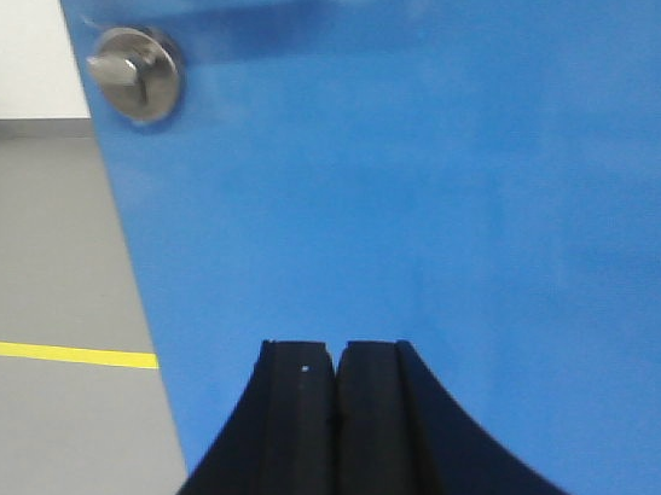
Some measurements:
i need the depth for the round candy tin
This image doesn't seem to have a round candy tin in it.
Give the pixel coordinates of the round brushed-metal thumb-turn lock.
135,73
